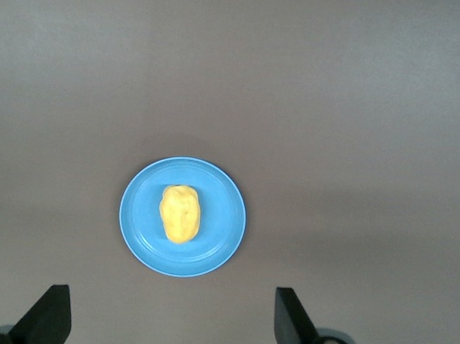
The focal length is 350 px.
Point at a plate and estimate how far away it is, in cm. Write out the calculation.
Location: (197, 257)
Edge pixels: (120, 216), (245, 216)
Apparent size = 245 - 120 = 125 px
True size ≈ 20.0 cm
Depth = focal length · true size / apparent size = 350 · 20.0 / 125 = 56.0 cm
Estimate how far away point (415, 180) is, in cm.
54.9
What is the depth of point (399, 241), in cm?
56.9
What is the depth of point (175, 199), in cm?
51.7
